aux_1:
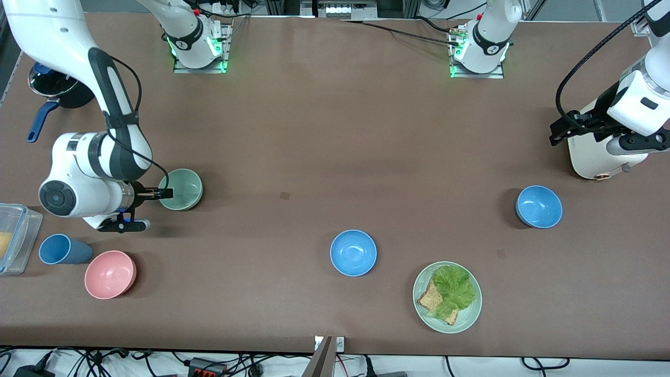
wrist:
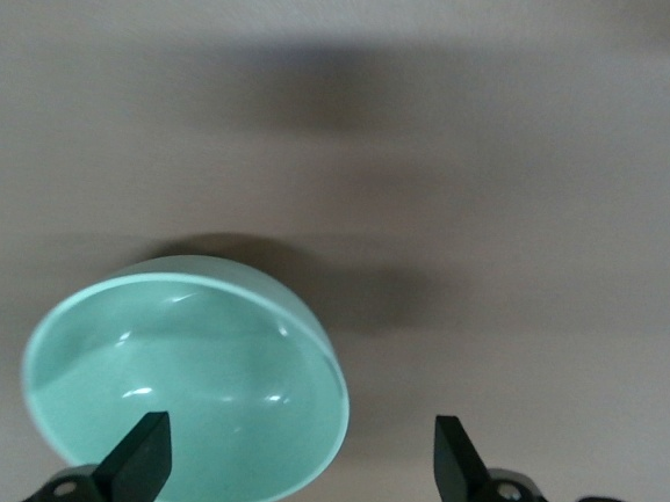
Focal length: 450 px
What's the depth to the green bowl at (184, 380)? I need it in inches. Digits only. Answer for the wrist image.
9.1
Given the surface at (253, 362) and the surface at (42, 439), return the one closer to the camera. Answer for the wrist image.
surface at (253, 362)
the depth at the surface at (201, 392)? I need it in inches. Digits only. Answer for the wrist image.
9.2
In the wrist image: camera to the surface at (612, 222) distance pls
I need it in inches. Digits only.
8.2
